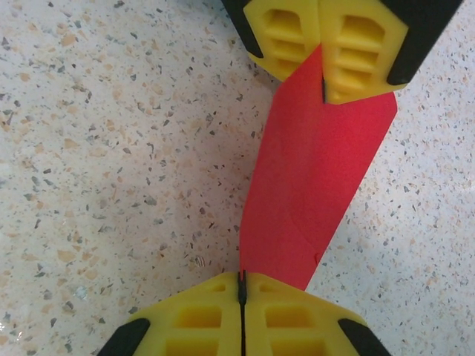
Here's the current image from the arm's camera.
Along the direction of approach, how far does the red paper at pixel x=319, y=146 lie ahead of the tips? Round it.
About 5 centimetres.
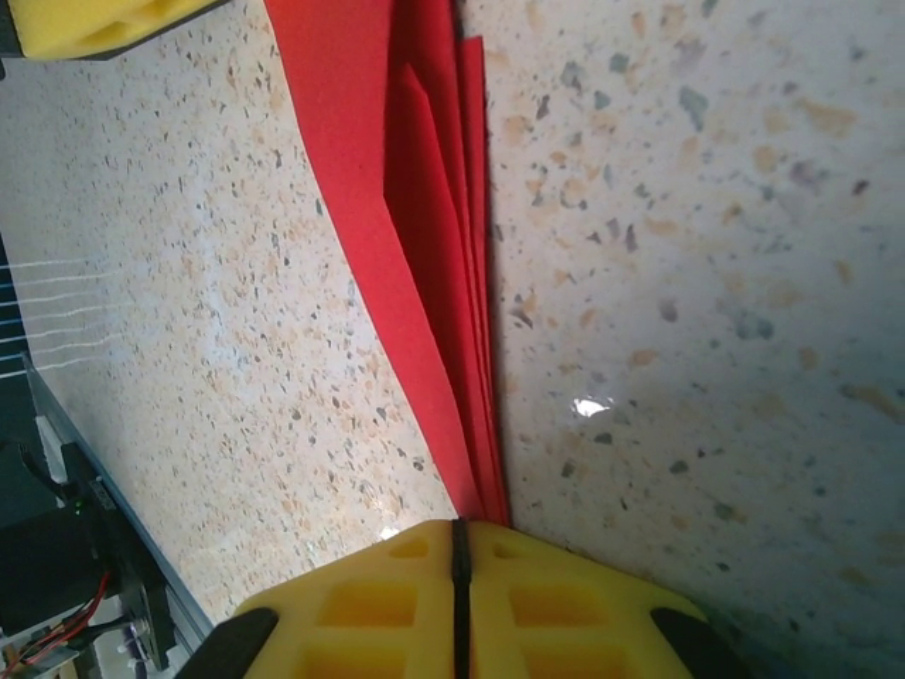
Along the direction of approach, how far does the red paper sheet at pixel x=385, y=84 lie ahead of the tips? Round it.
About 2 centimetres.
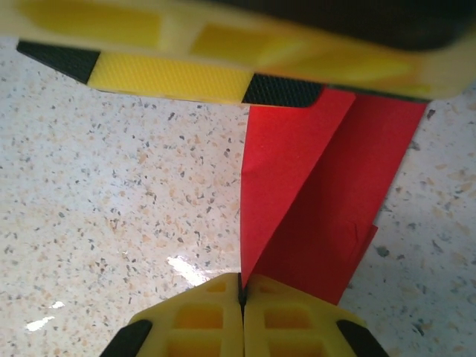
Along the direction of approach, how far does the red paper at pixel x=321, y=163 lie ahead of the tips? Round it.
About 3 centimetres.
